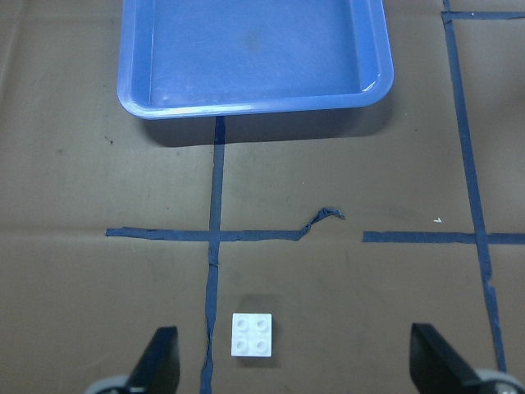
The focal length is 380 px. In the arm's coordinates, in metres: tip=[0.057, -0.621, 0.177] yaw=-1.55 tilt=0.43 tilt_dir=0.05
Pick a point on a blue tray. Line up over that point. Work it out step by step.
Blue tray: at (199, 57)
Going straight down, the gripper lands at: (284, 330)
Error right in the image ≈ -0.080 m
Error up in the image ≈ 0.271 m
Image right, in the arm's axes = (cos(yaw), sin(yaw)) = (cos(-1.55), sin(-1.55)) = (0.021, -1.000)
Image up, in the arm's axes = (-sin(yaw), cos(yaw)) = (1.000, 0.021)
Move = error right × image right + error up × image up = -0.080 × (0.021, -1.000) + 0.271 × (1.000, 0.021) = (0.269, 0.086) m
New position = tip + move = (0.057, -0.621) + (0.269, 0.086) = (0.326, -0.535) m
Distance to move = √(0.269² + 0.086²) = 0.282 m
Lined up already (within 0.02 m)? 0.282 ≥ 0.02, so no
